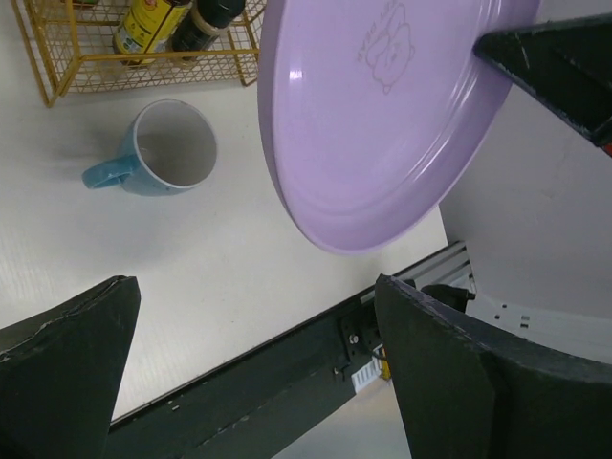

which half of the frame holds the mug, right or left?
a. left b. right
a
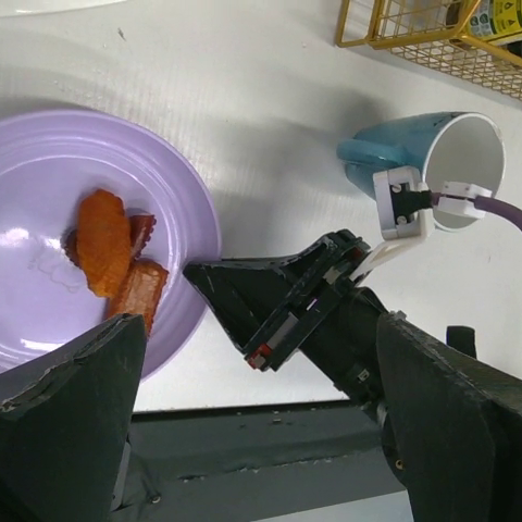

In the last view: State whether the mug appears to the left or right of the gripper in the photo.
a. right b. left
a
